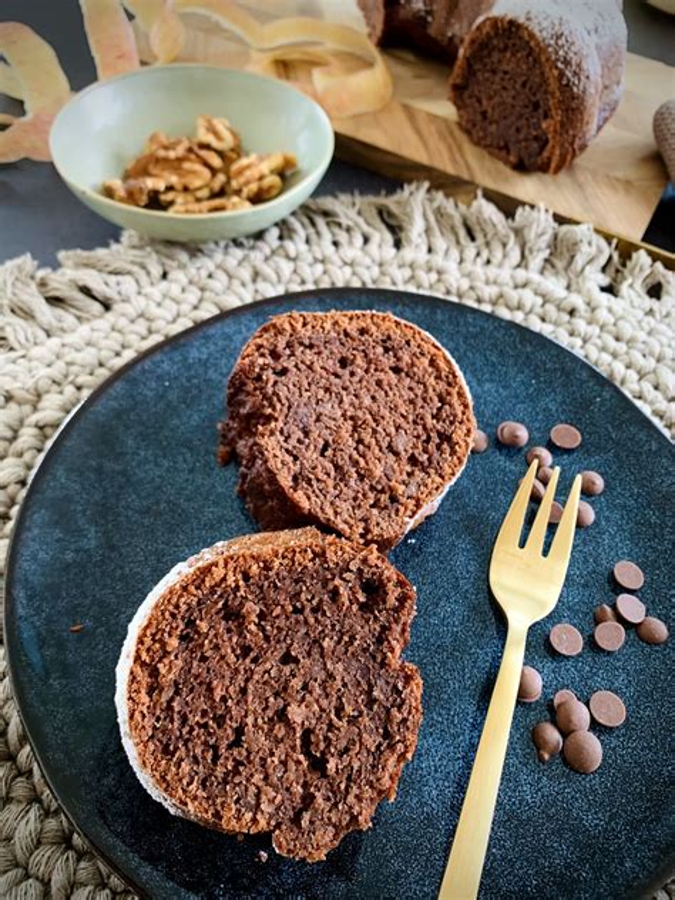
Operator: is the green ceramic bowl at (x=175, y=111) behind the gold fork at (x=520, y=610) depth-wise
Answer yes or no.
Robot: yes
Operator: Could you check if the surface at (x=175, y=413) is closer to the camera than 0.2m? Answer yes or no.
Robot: no
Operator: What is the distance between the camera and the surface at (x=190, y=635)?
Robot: Seen from the camera, the surface at (x=190, y=635) lies at a depth of 39.6cm.
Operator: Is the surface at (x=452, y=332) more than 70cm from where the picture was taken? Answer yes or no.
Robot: no
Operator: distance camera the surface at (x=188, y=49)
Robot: From the lens, the surface at (x=188, y=49) is about 63.9cm away.
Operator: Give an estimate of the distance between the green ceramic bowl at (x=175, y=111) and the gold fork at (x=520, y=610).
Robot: The actual distance between the green ceramic bowl at (x=175, y=111) and the gold fork at (x=520, y=610) is close to 27.6cm.
